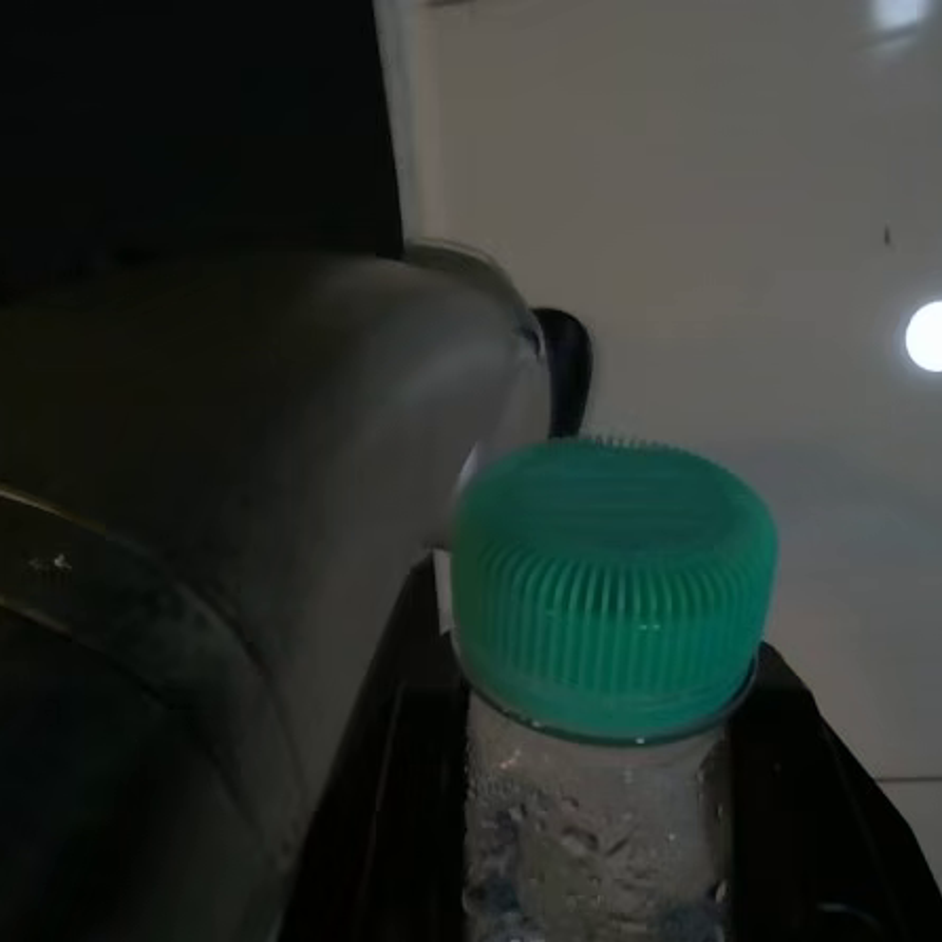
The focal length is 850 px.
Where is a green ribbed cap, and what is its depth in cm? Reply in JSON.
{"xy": [611, 564], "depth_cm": 6.9}
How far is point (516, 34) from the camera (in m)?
0.601
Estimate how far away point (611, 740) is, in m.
0.072
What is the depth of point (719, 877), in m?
0.084
